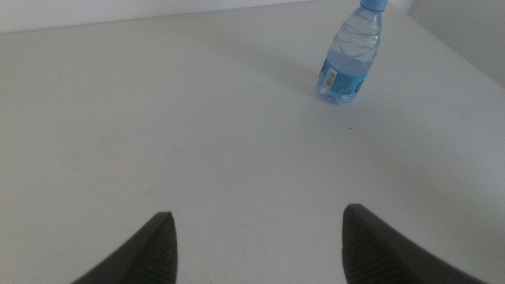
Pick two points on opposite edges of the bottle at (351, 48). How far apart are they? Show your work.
Actual size ~ 6.1 cm
Edges: (334, 40), (374, 58)
Apparent size = sqrt((374 - 334)**2 + (58 - 40)**2) = 44 px
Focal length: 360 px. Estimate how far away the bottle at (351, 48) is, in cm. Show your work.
Distance from the camera = focal length * actual size / apparent size = 360 * 6.1 / 44 = 49.9 cm
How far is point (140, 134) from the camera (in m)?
0.438
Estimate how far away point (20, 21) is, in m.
0.525
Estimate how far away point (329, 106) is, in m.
0.537
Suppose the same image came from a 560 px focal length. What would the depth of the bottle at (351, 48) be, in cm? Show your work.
Distance from the camera = focal length * actual size / apparent size = 560 * 6.1 / 44 = 77.6 cm
